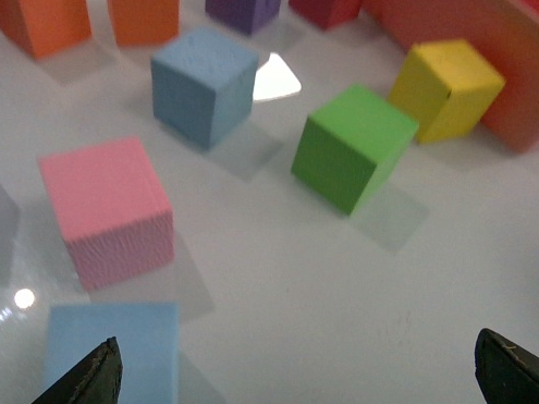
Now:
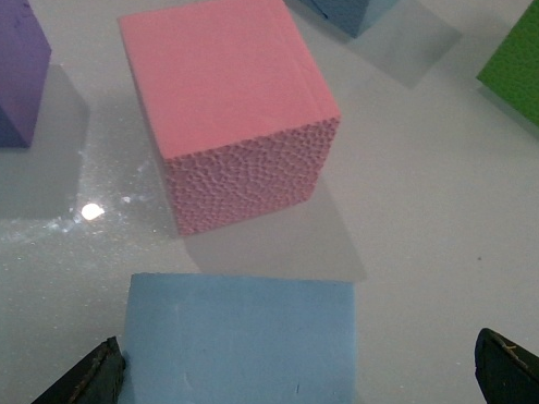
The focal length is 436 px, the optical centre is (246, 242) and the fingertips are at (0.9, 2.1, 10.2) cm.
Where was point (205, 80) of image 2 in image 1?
[91, 194]
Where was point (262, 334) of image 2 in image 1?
[123, 333]
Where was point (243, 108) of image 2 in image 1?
[114, 209]
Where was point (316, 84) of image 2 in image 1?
[158, 193]
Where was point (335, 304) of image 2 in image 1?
[166, 313]
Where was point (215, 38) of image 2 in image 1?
[98, 169]
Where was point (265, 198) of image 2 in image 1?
[140, 262]
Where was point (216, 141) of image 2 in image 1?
[97, 229]
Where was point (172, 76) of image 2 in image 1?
[70, 193]
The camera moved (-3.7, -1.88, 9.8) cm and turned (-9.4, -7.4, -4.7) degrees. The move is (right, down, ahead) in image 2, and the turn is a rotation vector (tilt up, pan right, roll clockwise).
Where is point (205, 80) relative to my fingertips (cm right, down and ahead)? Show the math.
Same point in image 1: (91, 194)
Lens distortion: small
With the camera's turn undone = (91, 194) rotated by (9.4, 7.4, 4.7) degrees = (155, 112)
Shift in x = 155 - 205 = -50 px
Pixels from centre = 155 - 246 = -91 px
Depth = (focal length * move right - pixels from centre * move ahead) / shift = (436 * (-3.7) - (-91) * 9.8) / (-50) = (-1613.2 - (-891.8)) / (-50) = -721.4 / (-50) = 14.4 cm
Right of the camera = (x - centre x) * depth / focal length = (205 - 246) * 14.4 / 436 = -1.4 cm
Down from the camera = (y - centre y) * depth / focal length = (80 - 242) * 14.4 / 436 = -5.4 cm
Offset = (right, down, depth) - fingertips = (-1.4, -5.4, 14.4) - (0.9, 2.1, 10.2) = (-2.3, -7.5, 4.2) cm
Would closing now pinch that exact spot? no
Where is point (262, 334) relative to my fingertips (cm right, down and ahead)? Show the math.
Same point in image 1: (123, 333)
Lens distortion: small
With the camera's turn undone = (123, 333) rotated by (9.4, 7.4, 4.7) degrees = (180, 251)
Shift in y = 251 - 334 = -83 px
Pixels from centre = 251 - 242 = 9 px
Depth = (focal length * move down - pixels from centre * move ahead) / shift = (436 * (-1.88) - 9 * 9.8) / (-83) = (-819.68 - 88.2) / (-83) = -907.88 / (-83) = 10.9 cm
Right of the camera = (x - centre x) * depth / focal length = (262 - 246) * 10.9 / 436 = 0.4 cm
Down from the camera = (y - centre y) * depth / focal length = (334 - 242) * 10.9 / 436 = 2.3 cm
Offset = (right, down, depth) - fingertips = (0.4, 2.3, 10.9) - (0.9, 2.1, 10.2) = (-0.5, 0.2, 0.7) cm
Would closing now pinch that exact spot? maybe
